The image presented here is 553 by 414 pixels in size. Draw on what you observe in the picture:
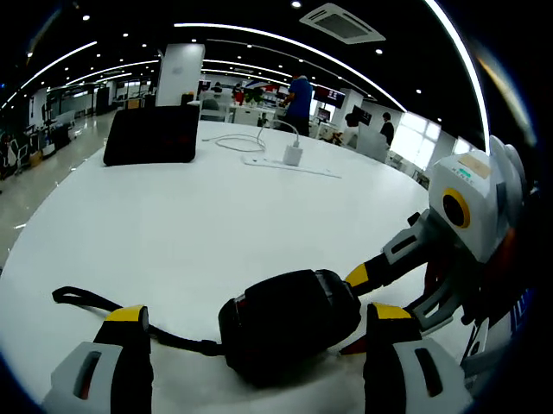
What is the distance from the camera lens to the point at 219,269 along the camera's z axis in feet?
0.59

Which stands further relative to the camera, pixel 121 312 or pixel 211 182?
pixel 211 182

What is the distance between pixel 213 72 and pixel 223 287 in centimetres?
694.0

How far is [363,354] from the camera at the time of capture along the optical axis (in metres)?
0.12

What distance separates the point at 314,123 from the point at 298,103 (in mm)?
1017

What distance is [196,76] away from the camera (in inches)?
145.84

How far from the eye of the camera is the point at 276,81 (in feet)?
16.46

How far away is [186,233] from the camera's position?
207 mm

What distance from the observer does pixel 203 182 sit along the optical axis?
311 mm

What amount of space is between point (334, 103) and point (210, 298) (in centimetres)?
461.9

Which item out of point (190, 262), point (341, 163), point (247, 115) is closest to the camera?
point (190, 262)

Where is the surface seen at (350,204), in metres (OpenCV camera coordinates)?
(0.187, -0.031, 0.376)

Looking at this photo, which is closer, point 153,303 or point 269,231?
point 153,303

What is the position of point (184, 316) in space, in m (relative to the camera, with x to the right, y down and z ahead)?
(-0.069, 0.083, 0.130)

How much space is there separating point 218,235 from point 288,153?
1.118ft

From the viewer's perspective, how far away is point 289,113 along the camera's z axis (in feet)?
8.16

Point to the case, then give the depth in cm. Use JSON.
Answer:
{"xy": [289, 323], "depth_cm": 6.6}

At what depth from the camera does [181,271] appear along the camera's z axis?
16.5 cm
